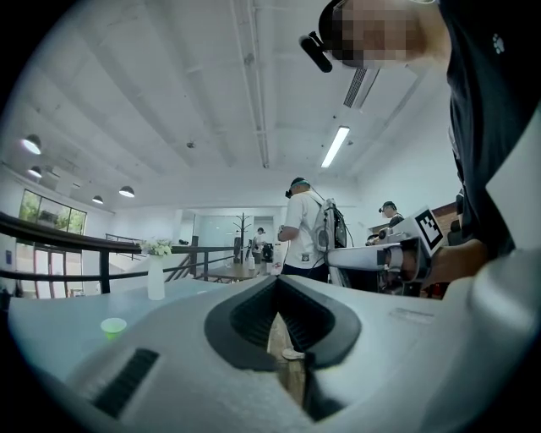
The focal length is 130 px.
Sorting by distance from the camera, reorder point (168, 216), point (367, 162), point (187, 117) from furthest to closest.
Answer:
point (168, 216)
point (367, 162)
point (187, 117)

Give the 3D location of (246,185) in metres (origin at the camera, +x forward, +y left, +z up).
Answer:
(3.717, 0.843, 0.837)

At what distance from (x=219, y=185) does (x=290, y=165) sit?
7.475 feet

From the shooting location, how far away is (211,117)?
2178 millimetres

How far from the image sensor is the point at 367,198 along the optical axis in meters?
3.233

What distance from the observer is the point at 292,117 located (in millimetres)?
2219

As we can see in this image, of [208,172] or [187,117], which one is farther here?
[208,172]

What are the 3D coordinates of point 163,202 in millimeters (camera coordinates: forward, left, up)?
(3636, 3880, 386)

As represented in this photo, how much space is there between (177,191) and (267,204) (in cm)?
312.7

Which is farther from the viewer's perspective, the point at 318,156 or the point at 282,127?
the point at 318,156

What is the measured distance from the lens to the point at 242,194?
3.669 metres

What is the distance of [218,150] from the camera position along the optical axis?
117.64 inches

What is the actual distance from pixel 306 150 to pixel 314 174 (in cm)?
91.1

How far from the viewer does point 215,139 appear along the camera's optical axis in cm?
269.0

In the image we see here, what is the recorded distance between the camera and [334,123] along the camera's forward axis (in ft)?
7.102

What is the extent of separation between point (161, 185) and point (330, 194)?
19.162 feet

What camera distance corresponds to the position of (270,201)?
3.618m

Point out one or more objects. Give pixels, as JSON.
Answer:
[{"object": "green cup", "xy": [114, 327]}]
